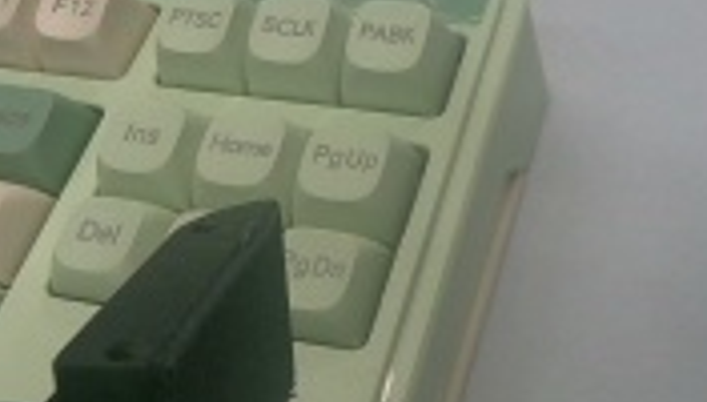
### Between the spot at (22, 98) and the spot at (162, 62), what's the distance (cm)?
Looks like 2.5 centimeters.

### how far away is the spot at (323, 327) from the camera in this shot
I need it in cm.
The spot at (323, 327) sits about 13.6 centimeters away.

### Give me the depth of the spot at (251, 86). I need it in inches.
About 6.6 inches from the camera.

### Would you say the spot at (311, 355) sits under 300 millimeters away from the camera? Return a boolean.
true

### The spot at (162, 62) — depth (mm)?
Somewhere near 172 millimeters.

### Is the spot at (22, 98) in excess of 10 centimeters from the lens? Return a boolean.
true

